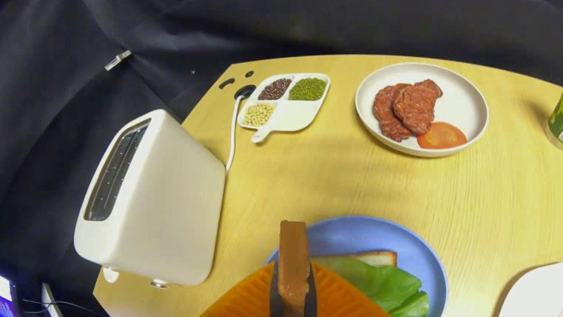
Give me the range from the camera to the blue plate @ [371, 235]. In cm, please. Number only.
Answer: 23.1
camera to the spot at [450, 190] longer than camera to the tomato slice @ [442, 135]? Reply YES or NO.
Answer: NO
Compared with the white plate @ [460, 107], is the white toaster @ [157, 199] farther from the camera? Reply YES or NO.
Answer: NO
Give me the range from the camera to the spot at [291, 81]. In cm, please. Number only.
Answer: 46.7
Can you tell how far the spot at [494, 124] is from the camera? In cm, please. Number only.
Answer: 26.4
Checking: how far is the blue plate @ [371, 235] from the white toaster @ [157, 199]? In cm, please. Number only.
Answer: 23.1
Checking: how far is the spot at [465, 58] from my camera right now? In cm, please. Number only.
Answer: 37.8
